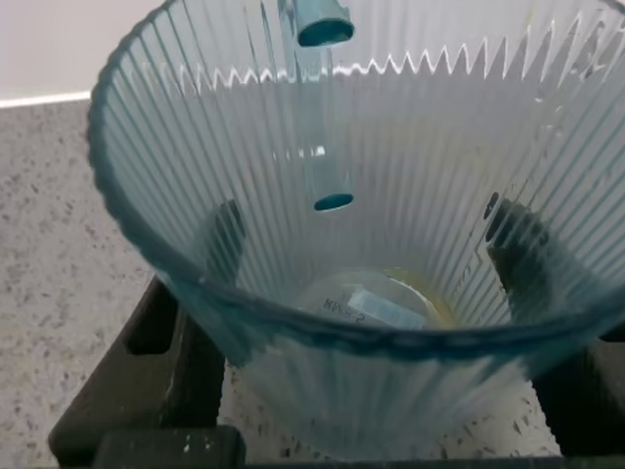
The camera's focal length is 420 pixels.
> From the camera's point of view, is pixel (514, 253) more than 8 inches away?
No
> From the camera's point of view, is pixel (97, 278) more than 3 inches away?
Yes
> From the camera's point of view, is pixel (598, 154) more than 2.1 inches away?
Yes
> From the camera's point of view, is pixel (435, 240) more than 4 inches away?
Yes
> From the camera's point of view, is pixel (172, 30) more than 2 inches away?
Yes
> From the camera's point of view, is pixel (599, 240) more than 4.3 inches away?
No
